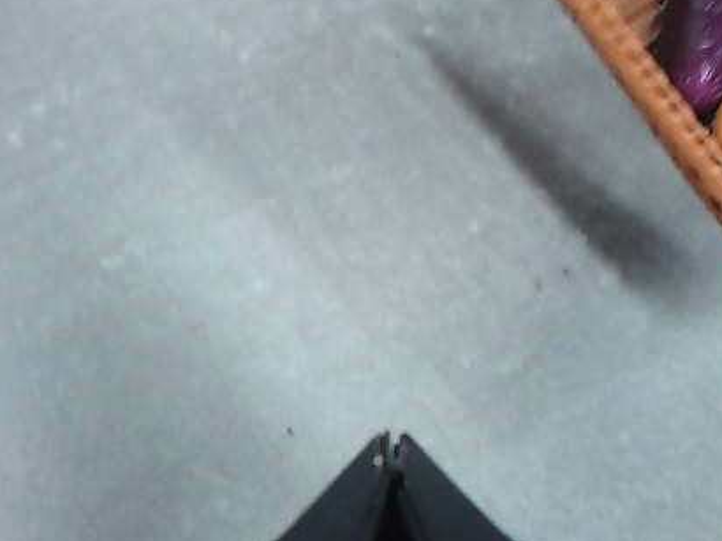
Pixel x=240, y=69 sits 64.2 cm from the camera.
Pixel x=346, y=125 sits 60.8 cm from the camera.
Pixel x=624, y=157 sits 59.8 cm from the camera.
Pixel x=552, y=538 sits 43.2 cm from the camera.
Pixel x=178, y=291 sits 51.8 cm from the camera.
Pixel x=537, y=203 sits 56.8 cm from the camera.
